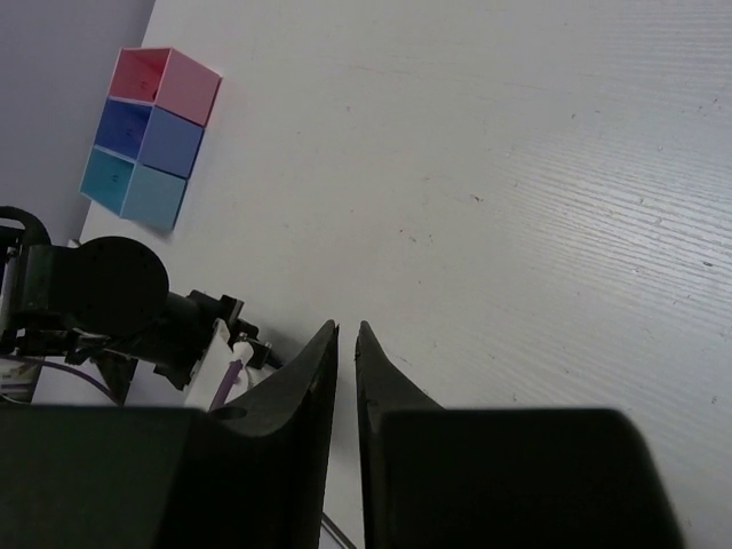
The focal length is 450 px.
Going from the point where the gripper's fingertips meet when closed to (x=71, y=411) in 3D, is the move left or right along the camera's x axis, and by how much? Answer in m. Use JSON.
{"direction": "left", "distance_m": 0.016}

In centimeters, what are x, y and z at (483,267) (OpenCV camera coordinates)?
(8.6, -1.1, 33.0)

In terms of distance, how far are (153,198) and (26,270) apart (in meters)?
0.375

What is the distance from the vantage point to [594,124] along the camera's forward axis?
0.971 feet

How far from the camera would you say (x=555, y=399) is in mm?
287

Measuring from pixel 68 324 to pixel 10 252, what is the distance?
6.8cm

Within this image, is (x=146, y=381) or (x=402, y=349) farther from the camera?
(x=146, y=381)

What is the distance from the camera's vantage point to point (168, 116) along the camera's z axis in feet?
1.866

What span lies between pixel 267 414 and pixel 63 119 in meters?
0.936

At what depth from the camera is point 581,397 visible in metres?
0.278

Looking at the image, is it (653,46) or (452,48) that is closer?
(653,46)

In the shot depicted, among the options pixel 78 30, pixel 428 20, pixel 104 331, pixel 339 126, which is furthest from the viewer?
pixel 78 30

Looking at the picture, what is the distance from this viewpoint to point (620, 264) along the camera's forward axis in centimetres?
27.5

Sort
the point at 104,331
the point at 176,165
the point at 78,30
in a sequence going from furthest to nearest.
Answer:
the point at 78,30 > the point at 176,165 > the point at 104,331

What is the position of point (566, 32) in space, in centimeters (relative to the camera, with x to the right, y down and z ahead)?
(14.3, -17.8, 31.6)

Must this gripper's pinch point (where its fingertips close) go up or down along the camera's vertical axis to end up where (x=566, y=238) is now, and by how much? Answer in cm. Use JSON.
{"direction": "up", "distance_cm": 4.5}

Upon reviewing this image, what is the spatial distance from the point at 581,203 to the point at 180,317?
0.296 m

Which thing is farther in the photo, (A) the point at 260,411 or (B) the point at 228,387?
(B) the point at 228,387

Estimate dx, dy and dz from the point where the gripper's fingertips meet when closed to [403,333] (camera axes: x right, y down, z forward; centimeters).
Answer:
(3.6, 2.6, 21.6)

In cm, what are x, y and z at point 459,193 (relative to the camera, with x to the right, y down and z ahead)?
(7.3, -6.9, 35.2)

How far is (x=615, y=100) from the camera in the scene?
29.0cm

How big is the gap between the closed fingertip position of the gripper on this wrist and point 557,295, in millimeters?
197

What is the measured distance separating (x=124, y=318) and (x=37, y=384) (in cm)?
83.3

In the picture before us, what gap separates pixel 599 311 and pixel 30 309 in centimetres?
32.9

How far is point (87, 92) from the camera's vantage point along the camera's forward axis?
0.796 metres

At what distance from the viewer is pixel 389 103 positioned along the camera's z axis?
410 mm

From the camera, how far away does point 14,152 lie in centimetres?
75.8
